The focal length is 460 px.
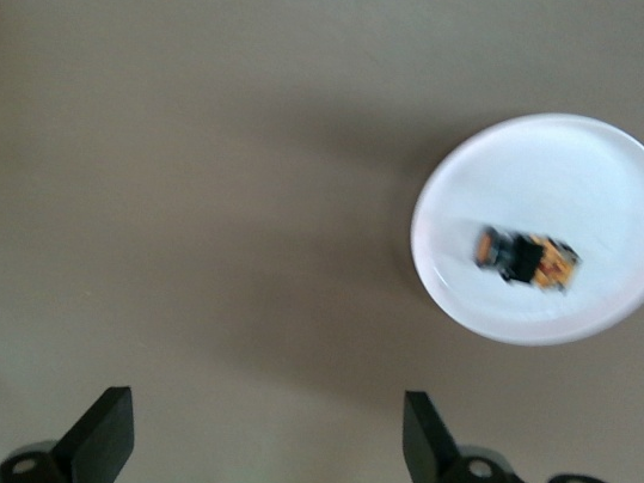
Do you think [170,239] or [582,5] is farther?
[170,239]

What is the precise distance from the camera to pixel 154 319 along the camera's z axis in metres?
0.471

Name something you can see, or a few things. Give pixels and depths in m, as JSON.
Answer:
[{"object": "orange switch", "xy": [527, 260], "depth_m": 0.355}]

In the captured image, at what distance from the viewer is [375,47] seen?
1.121ft

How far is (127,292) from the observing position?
1.521ft

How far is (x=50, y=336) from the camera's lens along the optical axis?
504mm

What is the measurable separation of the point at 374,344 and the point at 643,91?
29.0 cm

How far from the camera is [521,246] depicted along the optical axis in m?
0.355

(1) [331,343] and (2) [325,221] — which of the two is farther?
(1) [331,343]

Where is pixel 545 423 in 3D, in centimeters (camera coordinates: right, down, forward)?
(21.0, 17.1, 44.3)

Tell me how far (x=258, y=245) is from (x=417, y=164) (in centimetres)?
15.7

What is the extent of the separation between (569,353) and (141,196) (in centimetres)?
40.7

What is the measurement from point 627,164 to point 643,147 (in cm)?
1.5

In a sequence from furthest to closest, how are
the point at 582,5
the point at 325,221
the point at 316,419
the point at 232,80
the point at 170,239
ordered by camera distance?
the point at 316,419 > the point at 170,239 > the point at 325,221 > the point at 232,80 > the point at 582,5

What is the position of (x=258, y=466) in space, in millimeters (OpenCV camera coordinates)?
(-73, 257, 527)

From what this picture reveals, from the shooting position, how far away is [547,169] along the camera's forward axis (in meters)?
0.351

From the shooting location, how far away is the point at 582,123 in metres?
0.327

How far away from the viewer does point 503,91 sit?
1.115ft
